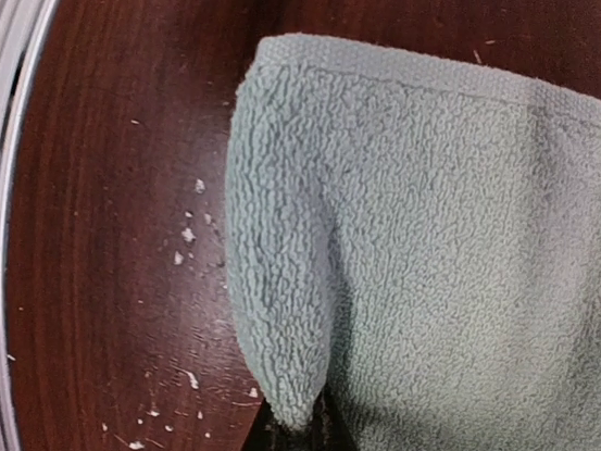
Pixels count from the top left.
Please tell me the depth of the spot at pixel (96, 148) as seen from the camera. 118 mm from the camera.
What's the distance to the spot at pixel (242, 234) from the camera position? Roughly 82 mm.
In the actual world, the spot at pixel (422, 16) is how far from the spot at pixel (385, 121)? Somewhere around 38 mm.
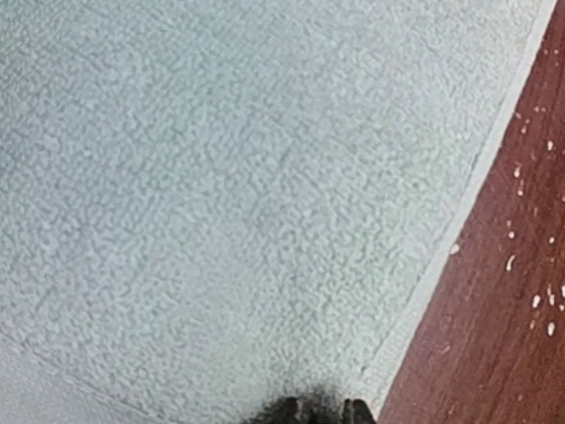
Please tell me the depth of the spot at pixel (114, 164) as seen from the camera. 85 mm from the camera.
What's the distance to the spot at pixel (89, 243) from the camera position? Roughly 82 mm.
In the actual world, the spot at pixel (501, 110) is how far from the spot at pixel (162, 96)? Somewhere around 101 mm.
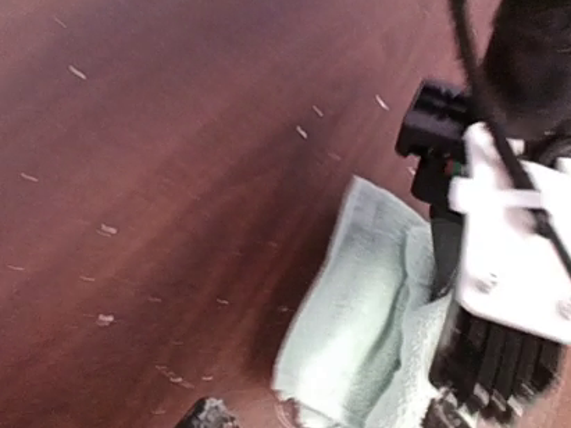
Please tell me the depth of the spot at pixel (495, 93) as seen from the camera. 151 mm from the camera.
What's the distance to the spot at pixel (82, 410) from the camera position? Roughly 195 mm.
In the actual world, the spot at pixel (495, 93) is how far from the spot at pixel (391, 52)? Somewhere around 205 mm.
